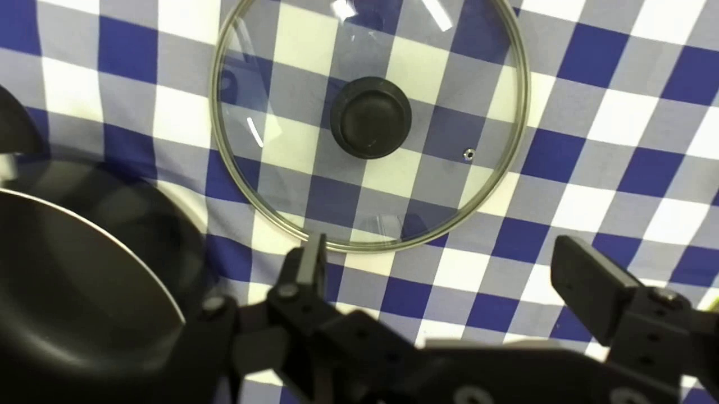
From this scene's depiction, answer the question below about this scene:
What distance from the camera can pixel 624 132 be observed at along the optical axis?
1.065 feet

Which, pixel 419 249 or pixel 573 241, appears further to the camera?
pixel 419 249

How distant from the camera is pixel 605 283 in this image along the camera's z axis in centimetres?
12.8

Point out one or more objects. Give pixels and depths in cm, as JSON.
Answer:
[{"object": "vent", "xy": [469, 154], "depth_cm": 33.1}]

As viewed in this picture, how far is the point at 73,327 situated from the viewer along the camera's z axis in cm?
38.5

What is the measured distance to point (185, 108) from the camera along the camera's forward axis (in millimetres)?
318

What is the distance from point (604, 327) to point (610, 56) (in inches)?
9.92

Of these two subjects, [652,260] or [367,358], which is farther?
[652,260]

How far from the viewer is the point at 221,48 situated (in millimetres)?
298

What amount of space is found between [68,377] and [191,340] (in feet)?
1.29

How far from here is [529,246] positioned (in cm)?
36.2

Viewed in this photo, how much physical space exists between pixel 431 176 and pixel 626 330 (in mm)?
249

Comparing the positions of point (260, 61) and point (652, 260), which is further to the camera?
point (652, 260)

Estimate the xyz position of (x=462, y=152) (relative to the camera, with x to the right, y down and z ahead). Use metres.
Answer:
(0.081, -0.041, 0.330)

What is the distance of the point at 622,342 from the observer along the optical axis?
0.295 feet

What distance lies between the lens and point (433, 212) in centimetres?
34.9

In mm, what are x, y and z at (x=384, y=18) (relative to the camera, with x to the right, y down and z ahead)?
(16, -132, 294)

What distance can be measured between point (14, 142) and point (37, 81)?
9.0cm
